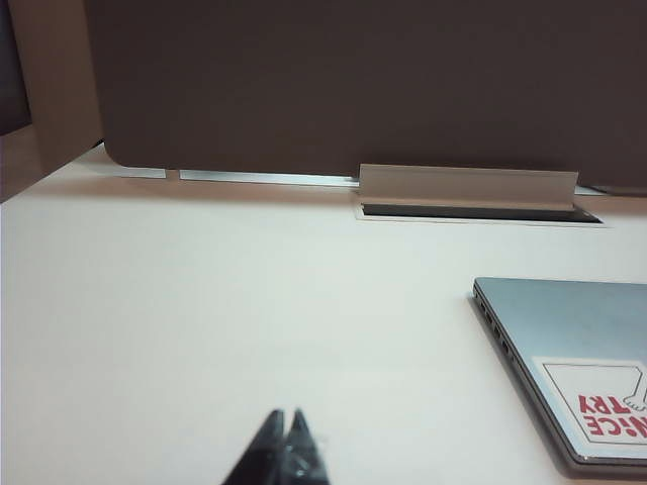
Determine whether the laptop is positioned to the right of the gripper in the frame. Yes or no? Yes.
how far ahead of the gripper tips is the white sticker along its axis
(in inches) 6.9 inches.
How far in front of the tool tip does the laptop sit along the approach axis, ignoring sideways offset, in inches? 9.6 inches.
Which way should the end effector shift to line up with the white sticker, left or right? Right.
